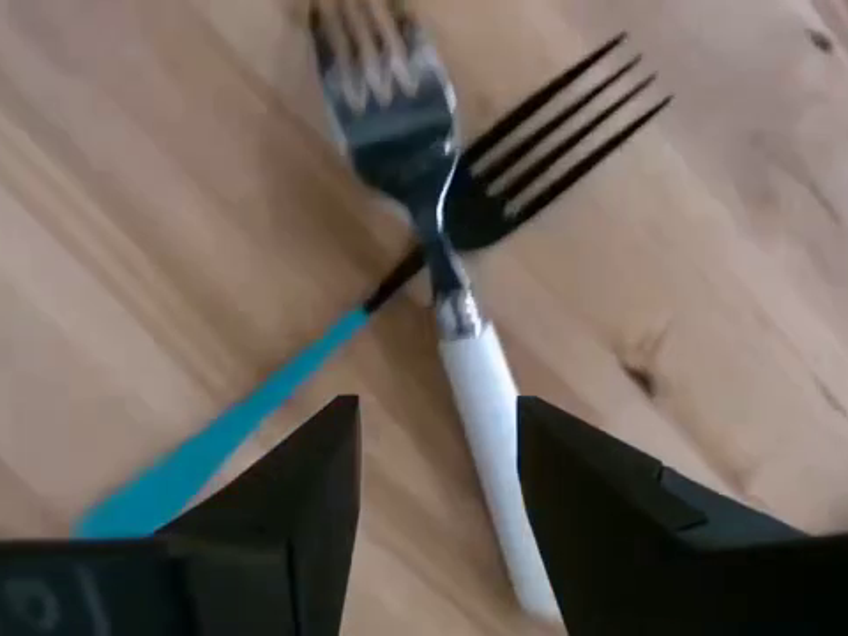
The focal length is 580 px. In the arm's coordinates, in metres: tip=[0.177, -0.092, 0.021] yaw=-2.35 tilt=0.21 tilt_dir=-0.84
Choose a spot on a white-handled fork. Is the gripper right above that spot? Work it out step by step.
White-handled fork: at (481, 378)
Going straight down, the gripper lands at: (431, 372)
Offset right in the picture ≈ 0.011 m
Offset up in the picture ≈ 0.000 m
Picture right, in the arm's axes = (cos(yaw), sin(yaw)) = (cos(-2.35), sin(-2.35)) = (-0.703, -0.711)
Picture up, in the arm's axes = (-sin(yaw), cos(yaw)) = (0.711, -0.703)
Move = offset right × picture right + offset up × picture up = 0.011 × (-0.703, -0.711) + 0.000 × (0.711, -0.703) = (-0.008, -0.008) m
Target = tip + move = (0.177, -0.092) + (-0.008, -0.008) = (0.169, -0.100) m
Distance to move = √((-0.008)² + (-0.008)²) = 0.011 m
Lined up (within 0.02 m)? 0.011 < 0.02, so yes
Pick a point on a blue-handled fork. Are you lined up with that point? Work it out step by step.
Blue-handled fork: at (241, 419)
Going straight down, the gripper lands at: (431, 372)
Offset right in the picture ≈ -0.047 m
Offset up in the picture ≈ -0.011 m
Picture right, in the arm's axes = (cos(yaw), sin(yaw)) = (cos(-2.35), sin(-2.35)) = (-0.703, -0.711)
Picture up, in the arm's axes = (-sin(yaw), cos(yaw)) = (0.711, -0.703)
Move = offset right × picture right + offset up × picture up = -0.047 × (-0.703, -0.711) + (-0.011) × (0.711, -0.703) = (0.025, 0.041) m
Target = tip + move = (0.177, -0.092) + (0.025, 0.041) = (0.202, -0.051) m
Distance to move = √(0.025² + 0.041²) = 0.048 m
Lined up (within 0.02 m)? 0.048 ≥ 0.02, so no
